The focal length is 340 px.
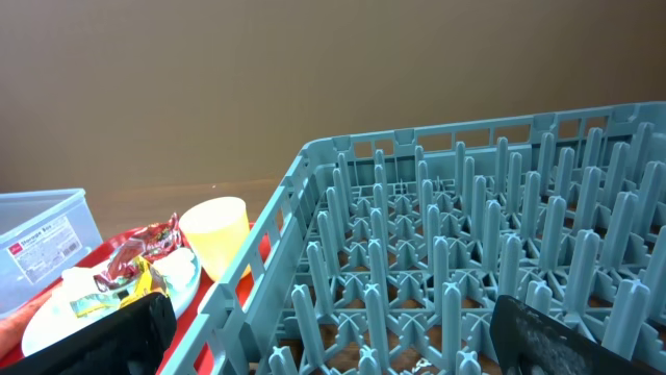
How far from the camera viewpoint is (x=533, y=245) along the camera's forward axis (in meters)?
0.35

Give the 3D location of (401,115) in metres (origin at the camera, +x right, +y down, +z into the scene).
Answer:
(0.126, -0.125, 0.596)

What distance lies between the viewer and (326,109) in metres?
0.61

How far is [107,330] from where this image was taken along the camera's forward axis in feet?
0.23

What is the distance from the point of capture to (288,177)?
1.337 ft

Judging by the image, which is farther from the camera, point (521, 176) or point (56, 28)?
point (56, 28)

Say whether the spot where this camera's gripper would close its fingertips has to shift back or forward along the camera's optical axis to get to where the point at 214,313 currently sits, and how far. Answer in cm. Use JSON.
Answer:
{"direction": "forward", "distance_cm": 13.5}

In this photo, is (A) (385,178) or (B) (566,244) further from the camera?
(A) (385,178)

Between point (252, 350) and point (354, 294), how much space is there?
0.11 metres

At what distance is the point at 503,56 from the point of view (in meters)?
0.53

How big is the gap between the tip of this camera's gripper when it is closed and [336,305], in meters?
0.24

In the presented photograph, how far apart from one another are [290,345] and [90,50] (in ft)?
2.23

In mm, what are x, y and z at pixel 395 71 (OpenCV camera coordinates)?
(111, -193, 566)

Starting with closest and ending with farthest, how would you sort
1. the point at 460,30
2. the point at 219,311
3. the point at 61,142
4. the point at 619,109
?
the point at 219,311 < the point at 619,109 < the point at 460,30 < the point at 61,142

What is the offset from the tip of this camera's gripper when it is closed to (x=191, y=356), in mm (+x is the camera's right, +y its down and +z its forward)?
(-81, 66, 103)

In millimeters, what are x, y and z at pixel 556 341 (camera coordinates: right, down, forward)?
(46, 32, 68)

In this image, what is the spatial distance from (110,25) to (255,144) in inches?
13.29

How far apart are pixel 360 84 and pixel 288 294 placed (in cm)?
38.5

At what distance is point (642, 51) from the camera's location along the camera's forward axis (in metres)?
0.51

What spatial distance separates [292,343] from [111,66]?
64.0 cm

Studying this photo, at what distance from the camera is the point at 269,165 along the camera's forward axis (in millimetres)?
678

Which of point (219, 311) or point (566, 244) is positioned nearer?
point (219, 311)

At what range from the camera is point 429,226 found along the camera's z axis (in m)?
0.35

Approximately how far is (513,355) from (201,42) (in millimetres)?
657

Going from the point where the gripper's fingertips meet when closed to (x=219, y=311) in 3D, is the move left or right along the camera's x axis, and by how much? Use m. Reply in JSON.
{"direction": "left", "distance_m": 0.077}

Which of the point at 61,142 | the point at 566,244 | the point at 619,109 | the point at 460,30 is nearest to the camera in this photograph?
the point at 566,244

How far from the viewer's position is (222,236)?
36.0 cm
